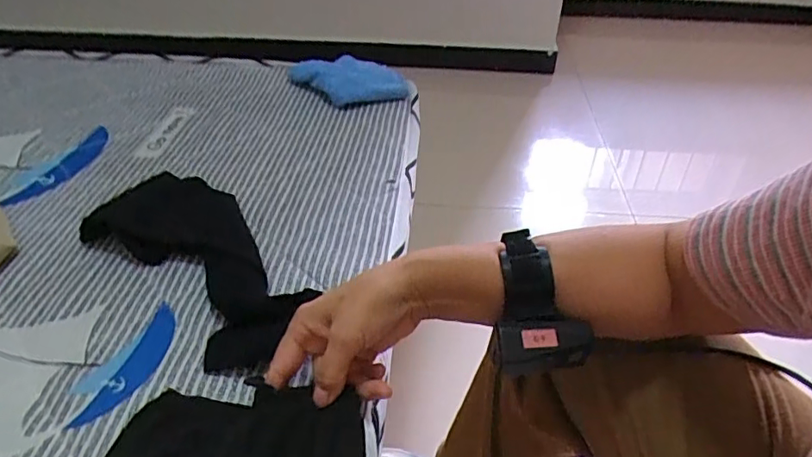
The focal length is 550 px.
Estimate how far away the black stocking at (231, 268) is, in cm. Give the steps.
Endpoints: (116, 196), (270, 359)
Actual size ~ 20.0 cm
Size in the image = sqrt((270 - 116)**2 + (359 - 196)**2) = 224 px
Depth = focal length * actual size / size in the image = 550 * 20.0 / 224 = 49.1 cm
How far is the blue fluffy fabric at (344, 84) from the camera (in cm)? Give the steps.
Endpoints: (288, 71), (416, 93)
Actual size ~ 18.3 cm
Size in the image = sqrt((416 - 288)**2 + (93 - 71)**2) = 130 px
Depth = focal length * actual size / size in the image = 550 * 18.3 / 130 = 77.4 cm
